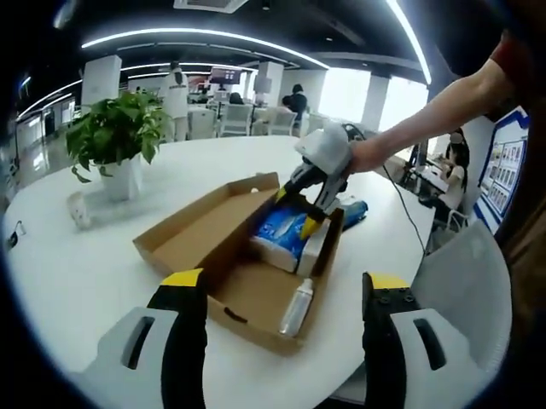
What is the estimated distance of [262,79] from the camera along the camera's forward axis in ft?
10.77

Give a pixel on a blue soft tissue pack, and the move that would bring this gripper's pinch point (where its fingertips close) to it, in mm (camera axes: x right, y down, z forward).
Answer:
(280, 228), offset (1, 7, 207)

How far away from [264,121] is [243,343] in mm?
3428

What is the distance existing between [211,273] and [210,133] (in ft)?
10.68

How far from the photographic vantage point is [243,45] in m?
3.93

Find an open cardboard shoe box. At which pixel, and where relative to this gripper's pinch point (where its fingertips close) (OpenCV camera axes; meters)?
[256, 294], offset (-0.038, 0.108, 0.140)

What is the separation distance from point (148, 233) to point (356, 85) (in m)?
6.09

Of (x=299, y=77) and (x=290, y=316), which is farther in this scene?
(x=299, y=77)

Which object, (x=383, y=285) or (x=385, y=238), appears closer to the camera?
(x=383, y=285)

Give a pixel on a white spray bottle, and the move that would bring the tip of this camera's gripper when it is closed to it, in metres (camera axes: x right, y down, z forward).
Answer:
(297,307), offset (0.026, 0.111, 0.106)

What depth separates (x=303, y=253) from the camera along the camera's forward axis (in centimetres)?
29.0

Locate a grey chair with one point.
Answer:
(465, 290)

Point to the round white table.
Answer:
(77,281)

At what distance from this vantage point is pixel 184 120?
2.36 metres

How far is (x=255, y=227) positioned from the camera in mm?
334

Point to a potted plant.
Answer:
(115, 132)

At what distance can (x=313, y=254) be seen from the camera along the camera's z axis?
0.933 feet

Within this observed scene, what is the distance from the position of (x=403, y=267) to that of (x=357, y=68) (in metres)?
6.12

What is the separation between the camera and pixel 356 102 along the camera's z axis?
15.338ft

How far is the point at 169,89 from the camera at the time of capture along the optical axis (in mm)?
1924

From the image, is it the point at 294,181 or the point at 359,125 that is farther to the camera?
the point at 359,125

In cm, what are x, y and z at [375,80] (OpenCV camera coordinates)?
(282.4, -349.6, 401.3)

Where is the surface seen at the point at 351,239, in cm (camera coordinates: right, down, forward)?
(17.9, 10.6, 43.1)
